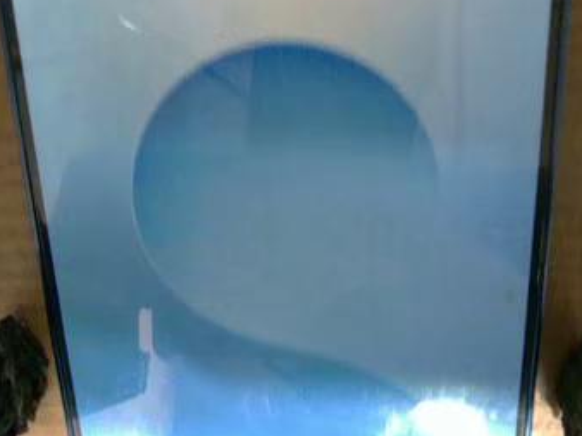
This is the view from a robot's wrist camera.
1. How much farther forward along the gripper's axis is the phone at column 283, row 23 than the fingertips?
0.010 metres
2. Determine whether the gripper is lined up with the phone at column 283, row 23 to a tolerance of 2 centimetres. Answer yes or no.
no
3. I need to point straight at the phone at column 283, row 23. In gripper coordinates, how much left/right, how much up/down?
left 0.002 metres; up 0.056 metres
